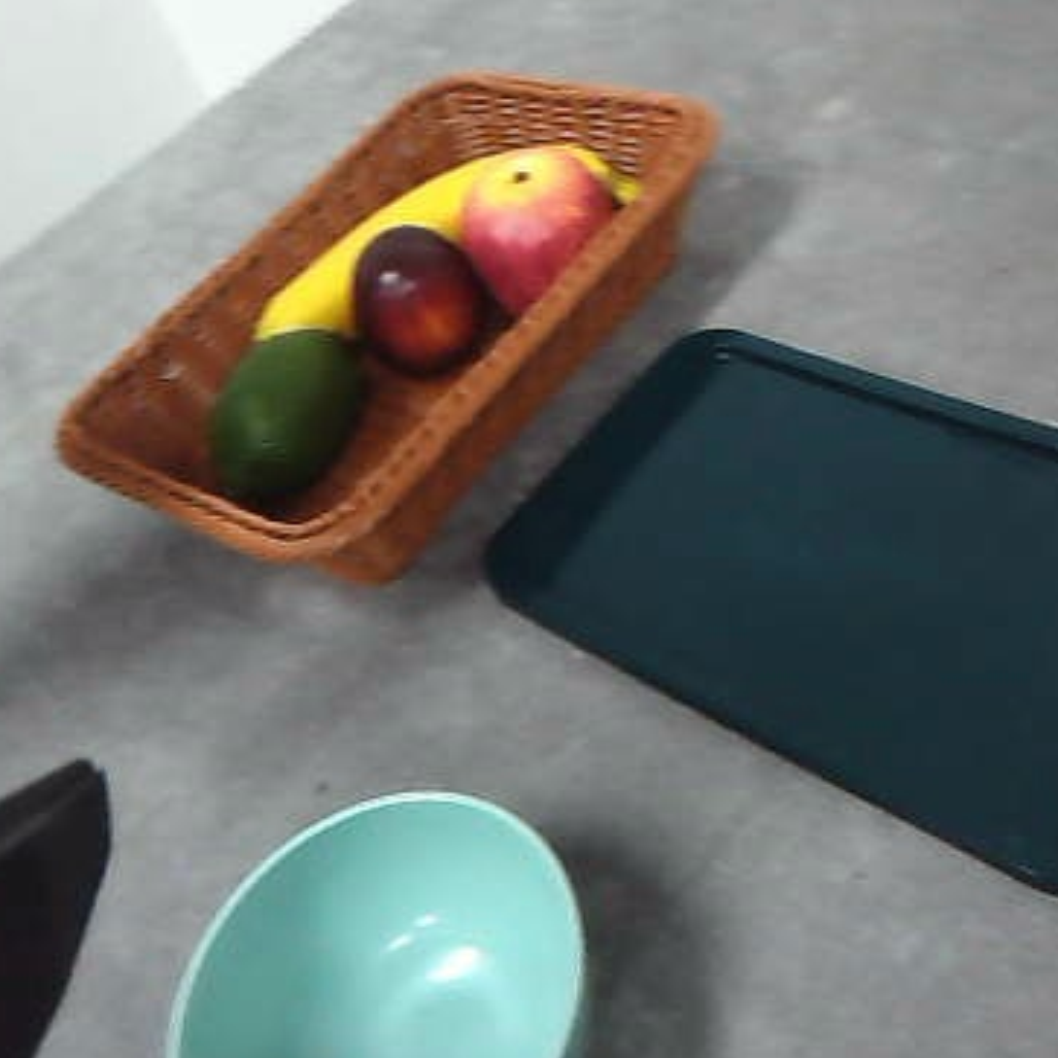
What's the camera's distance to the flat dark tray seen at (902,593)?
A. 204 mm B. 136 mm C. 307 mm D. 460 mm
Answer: D
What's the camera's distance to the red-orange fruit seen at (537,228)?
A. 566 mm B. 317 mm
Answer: A
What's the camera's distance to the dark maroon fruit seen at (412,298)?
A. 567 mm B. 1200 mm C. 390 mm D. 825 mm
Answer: A
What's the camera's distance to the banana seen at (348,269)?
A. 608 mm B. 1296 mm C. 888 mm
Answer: A
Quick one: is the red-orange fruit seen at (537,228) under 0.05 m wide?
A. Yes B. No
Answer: B
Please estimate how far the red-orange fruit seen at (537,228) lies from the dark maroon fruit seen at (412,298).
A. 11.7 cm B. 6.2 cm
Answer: B
